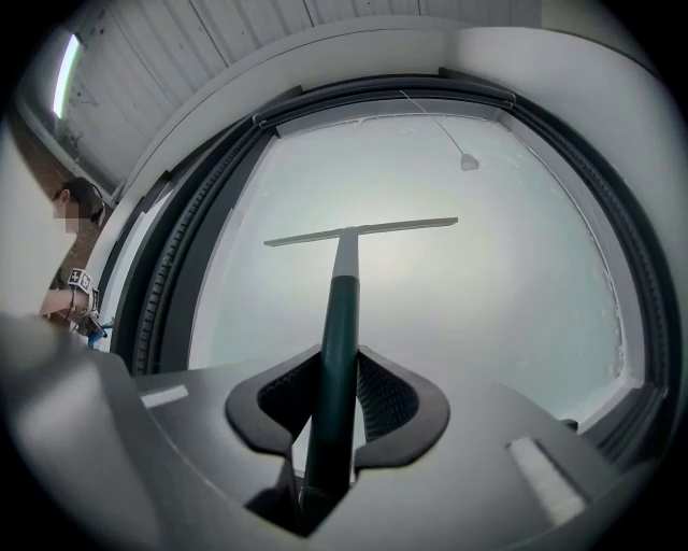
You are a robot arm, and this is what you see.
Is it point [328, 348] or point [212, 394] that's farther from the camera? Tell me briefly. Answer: Looking at point [328, 348] and point [212, 394], the one further back is point [212, 394].
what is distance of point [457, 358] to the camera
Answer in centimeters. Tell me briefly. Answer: From where the picture was taken, point [457, 358] is about 12.6 cm away.
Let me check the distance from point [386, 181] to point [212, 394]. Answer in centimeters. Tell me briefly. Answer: Point [386, 181] and point [212, 394] sit about 41.3 cm from each other.
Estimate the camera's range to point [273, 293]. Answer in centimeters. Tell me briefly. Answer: The camera sees point [273, 293] at a depth of 19.9 cm.
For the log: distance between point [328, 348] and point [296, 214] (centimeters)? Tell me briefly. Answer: The distance separating point [328, 348] and point [296, 214] is roughly 22.0 cm.
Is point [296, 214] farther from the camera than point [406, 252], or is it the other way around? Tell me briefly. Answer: Seen from the camera, of point [296, 214] and point [406, 252] the further one is point [296, 214].
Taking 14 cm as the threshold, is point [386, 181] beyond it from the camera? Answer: Yes
